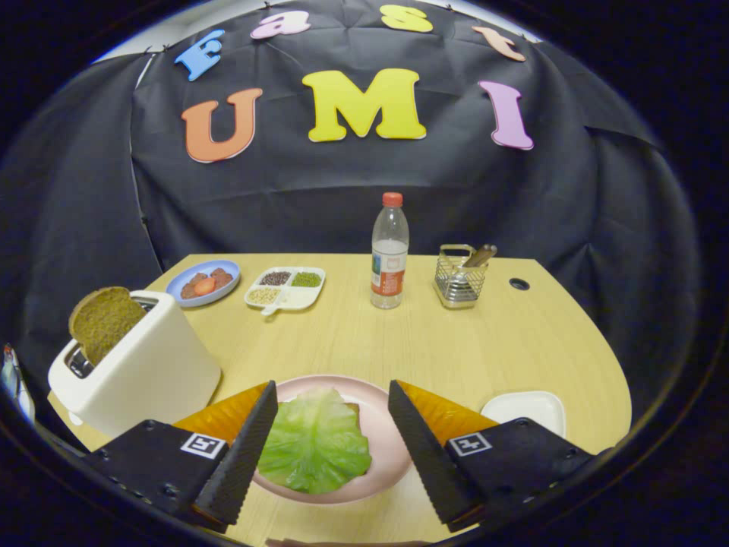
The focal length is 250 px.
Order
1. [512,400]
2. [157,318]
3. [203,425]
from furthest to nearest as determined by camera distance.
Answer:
[512,400] → [157,318] → [203,425]

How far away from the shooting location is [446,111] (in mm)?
559

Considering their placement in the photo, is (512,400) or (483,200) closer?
(512,400)

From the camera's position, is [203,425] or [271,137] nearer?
[203,425]

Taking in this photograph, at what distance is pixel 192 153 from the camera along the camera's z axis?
59.1 centimetres

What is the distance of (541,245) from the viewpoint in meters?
0.750

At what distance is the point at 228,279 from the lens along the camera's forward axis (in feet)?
1.698

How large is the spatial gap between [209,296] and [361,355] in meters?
0.348

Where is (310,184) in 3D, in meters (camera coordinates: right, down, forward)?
(-0.165, -0.321, 0.711)

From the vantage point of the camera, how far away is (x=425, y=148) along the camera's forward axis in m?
0.643

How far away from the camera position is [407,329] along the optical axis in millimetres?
411

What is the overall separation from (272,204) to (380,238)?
1.658ft

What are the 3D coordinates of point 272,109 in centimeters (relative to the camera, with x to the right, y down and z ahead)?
(-27.3, -61.2, 56.5)

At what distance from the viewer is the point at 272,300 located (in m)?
0.457

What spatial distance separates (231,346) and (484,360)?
1.385 ft

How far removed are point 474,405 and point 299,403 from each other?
23.3cm

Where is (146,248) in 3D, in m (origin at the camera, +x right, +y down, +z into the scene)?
(-0.853, -0.124, 0.672)

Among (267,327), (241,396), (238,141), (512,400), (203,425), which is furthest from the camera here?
(238,141)

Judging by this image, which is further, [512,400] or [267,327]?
[267,327]

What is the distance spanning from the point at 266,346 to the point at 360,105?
0.776 meters

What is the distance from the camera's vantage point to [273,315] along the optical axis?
43.7cm

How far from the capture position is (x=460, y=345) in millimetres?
369

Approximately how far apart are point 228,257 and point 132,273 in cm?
48.1
